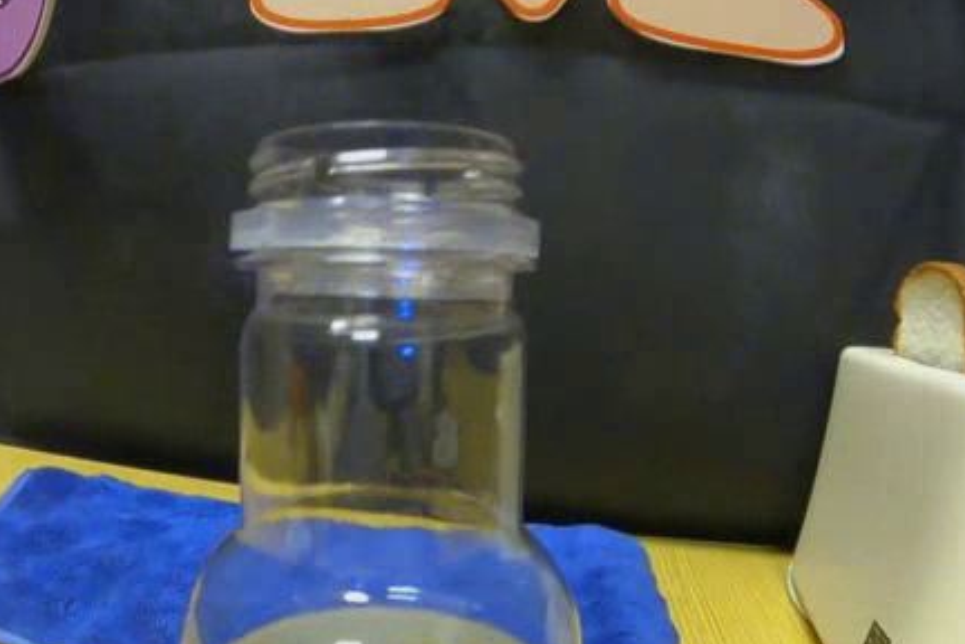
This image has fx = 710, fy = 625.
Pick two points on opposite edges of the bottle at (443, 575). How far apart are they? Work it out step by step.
Real size ≈ 4.9 cm
Edge pixels: (218, 549), (566, 590)
Size in pixels = √((566 − 218)² + (590 − 549)²) = 350 px
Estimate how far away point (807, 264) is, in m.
0.344
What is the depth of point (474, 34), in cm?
35.3
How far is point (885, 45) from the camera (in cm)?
28.4
